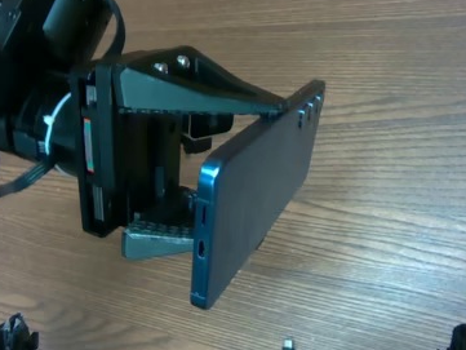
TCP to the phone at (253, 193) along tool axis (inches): 4.2
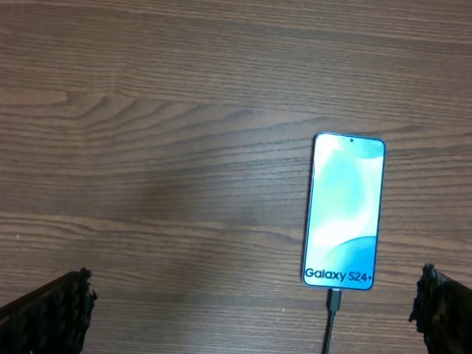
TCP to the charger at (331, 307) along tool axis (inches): 6.4
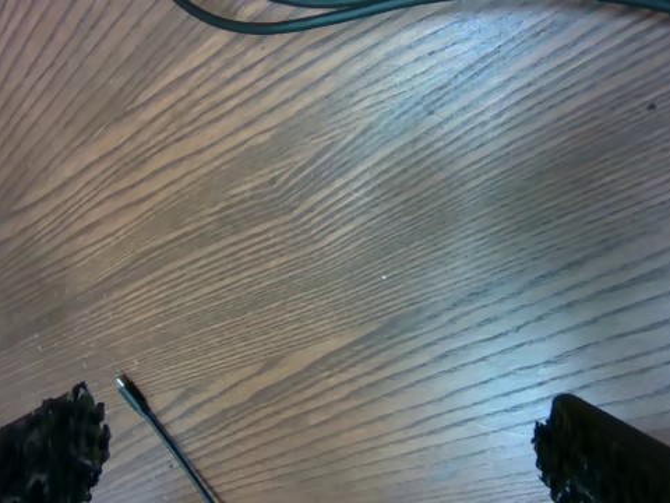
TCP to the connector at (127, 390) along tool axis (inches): 7.0
